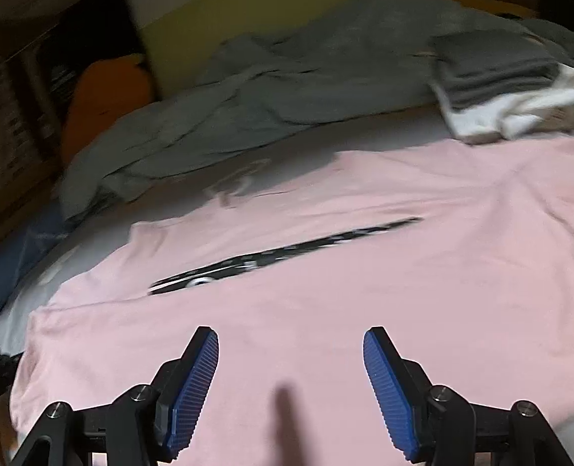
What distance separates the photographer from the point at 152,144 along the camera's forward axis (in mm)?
738

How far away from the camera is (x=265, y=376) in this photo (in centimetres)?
16.0

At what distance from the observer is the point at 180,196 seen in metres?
0.54

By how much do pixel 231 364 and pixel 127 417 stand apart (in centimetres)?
11.8

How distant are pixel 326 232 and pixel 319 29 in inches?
33.64

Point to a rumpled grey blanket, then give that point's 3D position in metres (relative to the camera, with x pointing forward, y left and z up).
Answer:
[267, 85], at (0.646, 0.045, 0.336)

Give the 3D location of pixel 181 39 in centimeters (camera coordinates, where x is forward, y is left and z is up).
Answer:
(96.6, 40.1, 74.5)

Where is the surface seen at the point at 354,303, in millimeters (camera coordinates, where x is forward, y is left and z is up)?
(179, -40, -42)

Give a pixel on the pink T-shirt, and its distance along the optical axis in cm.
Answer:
[342, 276], 20.1 cm

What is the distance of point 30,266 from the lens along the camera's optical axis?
563 millimetres

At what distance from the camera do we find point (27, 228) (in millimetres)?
609

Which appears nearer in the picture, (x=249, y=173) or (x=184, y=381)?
(x=184, y=381)

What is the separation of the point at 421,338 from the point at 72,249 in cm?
67.4

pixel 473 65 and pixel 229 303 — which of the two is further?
pixel 473 65

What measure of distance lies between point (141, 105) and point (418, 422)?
1193 mm

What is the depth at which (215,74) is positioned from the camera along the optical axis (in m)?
0.92

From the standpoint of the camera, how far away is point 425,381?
2.98 inches

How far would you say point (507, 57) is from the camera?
0.25 m

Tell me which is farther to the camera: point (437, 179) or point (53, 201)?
point (53, 201)
